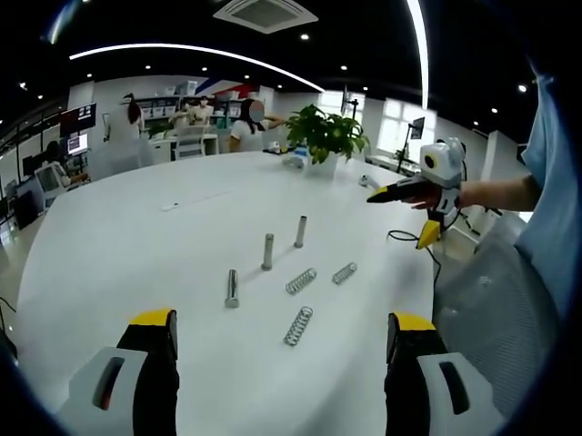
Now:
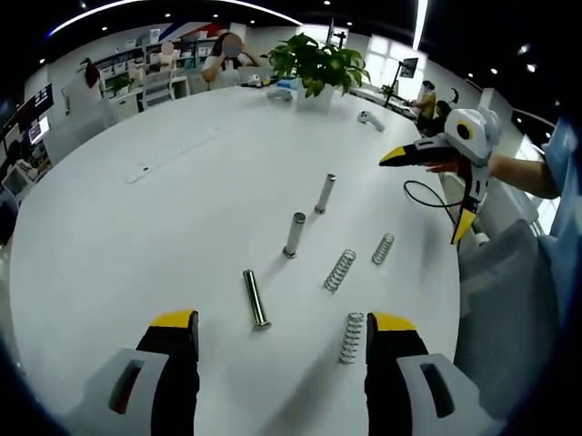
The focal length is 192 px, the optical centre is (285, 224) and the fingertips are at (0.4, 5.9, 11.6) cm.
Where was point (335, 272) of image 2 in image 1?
[296, 281]
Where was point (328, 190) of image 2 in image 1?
[302, 228]
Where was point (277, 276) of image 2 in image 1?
[253, 281]
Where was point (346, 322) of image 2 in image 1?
[298, 316]
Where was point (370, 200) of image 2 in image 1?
[345, 241]
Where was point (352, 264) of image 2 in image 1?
[312, 280]
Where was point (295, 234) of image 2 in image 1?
[268, 250]
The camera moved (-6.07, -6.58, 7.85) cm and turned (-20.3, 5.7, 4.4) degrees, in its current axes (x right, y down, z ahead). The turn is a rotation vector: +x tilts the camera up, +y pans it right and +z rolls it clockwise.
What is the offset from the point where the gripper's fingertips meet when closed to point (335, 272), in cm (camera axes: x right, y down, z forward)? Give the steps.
Same point in image 1: (296, 281)
Lens distortion: small
With the camera's turn undone = (296, 281) rotated by (20.3, -5.7, -4.4) degrees = (278, 211)
Shift in y = 211 - 272 = -61 px
Pixels from centre = 211 - 224 = -13 px
Depth = (focal length × move down - pixels from centre × move ahead) / shift = (192 × (-6.58) - (-13) × 7.85) / (-61) = (-1263.36 - (-102.05)) / (-61) = -1161.31 / (-61) = 19.0 cm
Right of the camera ≈ 5.2 cm
Down from the camera ≈ 5.0 cm
Offset = (right, down, depth) - fingertips = (5.2, 5.0, 19.0) - (0.4, 5.9, 11.6) = (4.8, -0.9, 7.4) cm
Would the fingertips close on that exact spot? no
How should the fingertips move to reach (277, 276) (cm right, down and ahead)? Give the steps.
Same point in image 1: (253, 281)
Lens distortion: small
With the camera's turn undone = (253, 281) rotated by (20.3, -5.7, -4.4) degrees = (236, 215)
Shift in y = 215 - 276 = -61 px
Pixels from centre = 215 - 224 = -9 px
Depth = (focal length × move down - pixels from centre × move ahead) / shift = (192 × (-6.58) - (-9) × 7.85) / (-61) = (-1263.36 - (-70.65)) / (-61) = -1192.71 / (-61) = 19.6 cm
Right of the camera = (x - centre x) × depth / focal length = (277 - 285) × 19.6 / 192 = -0.8 cm
Down from the camera = (y - centre y) × depth / focal length = (276 - 224) × 19.6 / 192 = 5.3 cm
Offset = (right, down, depth) - fingertips = (-0.8, 5.3, 19.6) - (0.4, 5.9, 11.6) = (-1.2, -0.6, 8.0) cm
Would the fingertips close on that exact spot? no
